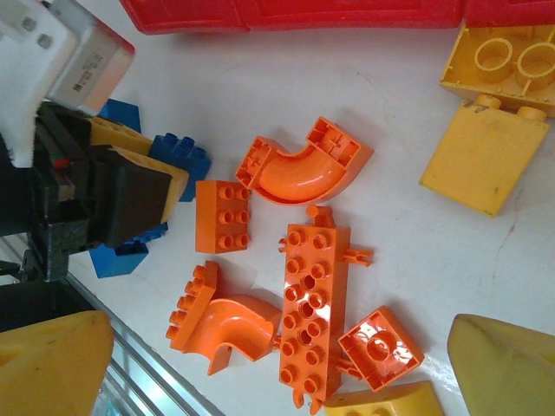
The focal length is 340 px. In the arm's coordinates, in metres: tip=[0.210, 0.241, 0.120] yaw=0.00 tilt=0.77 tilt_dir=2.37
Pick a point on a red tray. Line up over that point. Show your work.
Red tray: at (295, 13)
Going straight down, the gripper lands at: (395, 277)
Error right in the picture ≈ -0.041 m
Error up in the picture ≈ 0.142 m
Picture right, in the arm's axes = (cos(yaw), sin(yaw)) = (cos(0.00), sin(0.00)) = (1.000, 0.000)
Picture up, in the arm's axes = (-sin(yaw), cos(yaw)) = (0.000, 1.000)
Move = error right · picture right + error up · picture up = -0.041 · (1.000, 0.000) + 0.142 · (0.000, 1.000) = (-0.041, 0.142) m
Goal = tip + move = (0.210, 0.241) + (-0.041, 0.142) = (0.169, 0.383) m
Distance to move = √((-0.041)² + 0.142²) = 0.148 m
Lined up already (within 0.02 m)? 0.148 ≥ 0.02, so no
